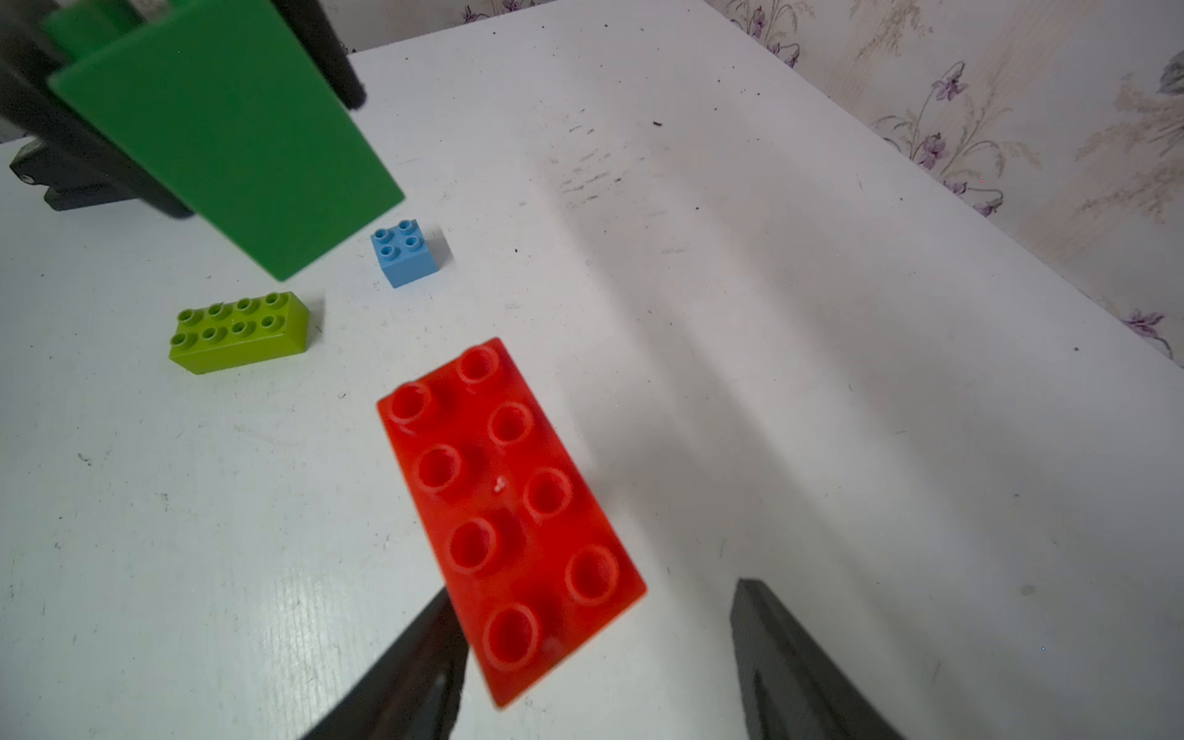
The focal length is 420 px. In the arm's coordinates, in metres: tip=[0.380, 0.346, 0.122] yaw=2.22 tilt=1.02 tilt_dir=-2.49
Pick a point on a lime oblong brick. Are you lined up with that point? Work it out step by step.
Lime oblong brick: at (238, 332)
Where the gripper would land if it went straight down: (599, 604)
Error right in the image ≈ -0.209 m
Error up in the image ≈ 0.132 m
Image right, in the arm's axes = (cos(yaw), sin(yaw)) = (cos(2.22), sin(2.22)) = (-0.605, 0.797)
Image up, in the arm's axes = (-sin(yaw), cos(yaw)) = (-0.797, -0.605)
Move = error right × image right + error up × image up = -0.209 × (-0.605, 0.797) + 0.132 × (-0.797, -0.605) = (0.021, -0.246) m
New position = tip + move = (0.380, 0.346) + (0.021, -0.246) = (0.401, 0.100) m
Length of the move = √(0.021² + (-0.246)²) = 0.247 m
Lined up (within 0.02 m)? 0.247 ≥ 0.02, so no
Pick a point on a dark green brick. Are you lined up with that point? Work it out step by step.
Dark green brick: at (224, 134)
Where the gripper would land if it went straight down: (599, 604)
Error right in the image ≈ -0.062 m
Error up in the image ≈ 0.059 m
Image right, in the arm's axes = (cos(yaw), sin(yaw)) = (cos(2.22), sin(2.22)) = (-0.605, 0.797)
Image up, in the arm's axes = (-sin(yaw), cos(yaw)) = (-0.797, -0.605)
Move = error right × image right + error up × image up = -0.062 × (-0.605, 0.797) + 0.059 × (-0.797, -0.605) = (-0.010, -0.085) m
New position = tip + move = (0.380, 0.346) + (-0.010, -0.085) = (0.370, 0.261) m
Length of the move = √((-0.010)² + (-0.085)²) = 0.086 m
Lined up (within 0.02 m)? 0.086 ≥ 0.02, so no
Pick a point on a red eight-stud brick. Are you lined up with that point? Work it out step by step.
Red eight-stud brick: at (506, 501)
Where the gripper would land if it went straight down: (599, 604)
Error right in the image ≈ -0.019 m
Error up in the image ≈ 0.015 m
Image right, in the arm's axes = (cos(yaw), sin(yaw)) = (cos(2.22), sin(2.22)) = (-0.605, 0.797)
Image up, in the arm's axes = (-sin(yaw), cos(yaw)) = (-0.797, -0.605)
Move = error right × image right + error up × image up = -0.019 × (-0.605, 0.797) + 0.015 × (-0.797, -0.605) = (0.000, -0.024) m
New position = tip + move = (0.380, 0.346) + (0.000, -0.024) = (0.380, 0.322) m
Length of the move = √(0.000² + (-0.024)²) = 0.024 m
Lined up (within 0.02 m)? 0.024 ≥ 0.02, so no
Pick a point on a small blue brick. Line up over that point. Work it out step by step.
Small blue brick: at (404, 252)
Where the gripper would land if it went straight down: (599, 604)
Error right in the image ≈ -0.129 m
Error up in the image ≈ 0.195 m
Image right, in the arm's axes = (cos(yaw), sin(yaw)) = (cos(2.22), sin(2.22)) = (-0.605, 0.797)
Image up, in the arm's axes = (-sin(yaw), cos(yaw)) = (-0.797, -0.605)
Move = error right × image right + error up × image up = -0.129 × (-0.605, 0.797) + 0.195 × (-0.797, -0.605) = (-0.077, -0.221) m
New position = tip + move = (0.380, 0.346) + (-0.077, -0.221) = (0.303, 0.125) m
Length of the move = √((-0.077)² + (-0.221)²) = 0.234 m
Lined up to begin with (within 0.02 m)? 0.234 ≥ 0.02, so no
